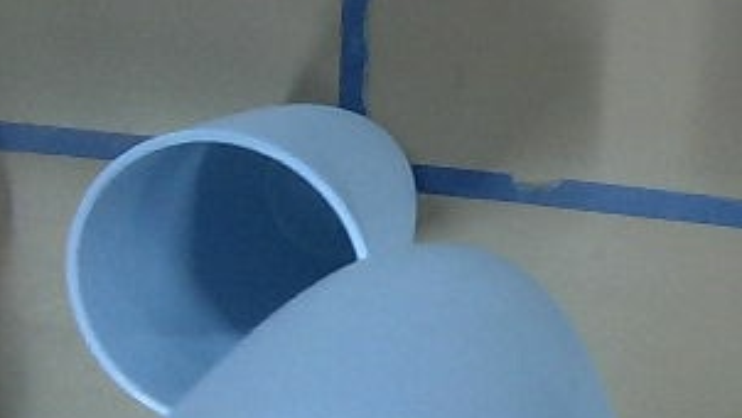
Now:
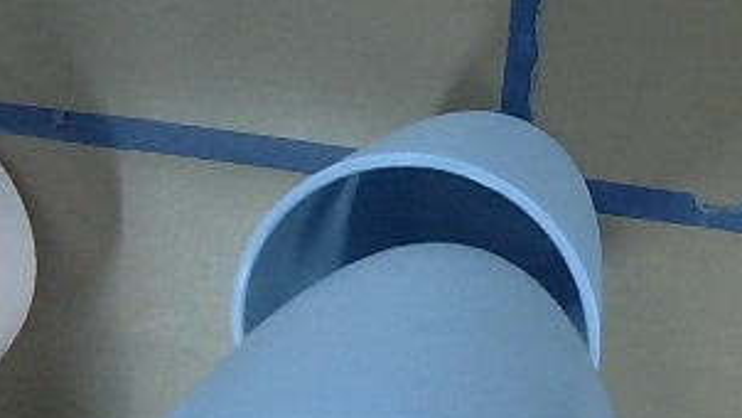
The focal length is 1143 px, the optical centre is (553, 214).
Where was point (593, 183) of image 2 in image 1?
[419, 167]
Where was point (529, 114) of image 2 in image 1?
[363, 107]
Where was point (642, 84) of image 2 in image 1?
[459, 79]
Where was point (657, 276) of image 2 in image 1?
[485, 249]
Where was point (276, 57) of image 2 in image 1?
[140, 65]
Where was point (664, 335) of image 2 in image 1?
hidden
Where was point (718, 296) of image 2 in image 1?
[539, 265]
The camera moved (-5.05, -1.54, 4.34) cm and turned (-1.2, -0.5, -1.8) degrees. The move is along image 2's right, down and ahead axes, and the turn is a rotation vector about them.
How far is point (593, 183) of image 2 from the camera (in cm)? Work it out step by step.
Match in image 1: (419, 167)
Lens distortion: small
With the camera's turn undone = (419, 167) rotated by (1.2, 0.5, 1.8) degrees = (431, 139)
Disparity in x = 431 - 593 = -162 px
Pixels from centre = 431 - 553 = -122 px
Depth = (focal length * move right - pixels from centre * move ahead) / disparity = (1143 * (-5.05) - (-122) * 4.34) / (-162) = (-5772.15 - (-529.48)) / (-162) = -5242.67 / (-162) = 32.4 cm
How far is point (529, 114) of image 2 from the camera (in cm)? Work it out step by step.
Match in image 1: (363, 107)
Lens distortion: small
With the camera's turn undone = (363, 107) rotated by (1.2, 0.5, 1.8) degrees = (377, 77)
Disparity in x = 377 - 529 = -152 px
Pixels from centre = 377 - 553 = -176 px
Depth = (focal length * move right - pixels from centre * move ahead) / disparity = (1143 * (-5.05) - (-176) * 4.34) / (-152) = (-5772.15 - (-763.84)) / (-152) = -5008.31 / (-152) = 32.9 cm
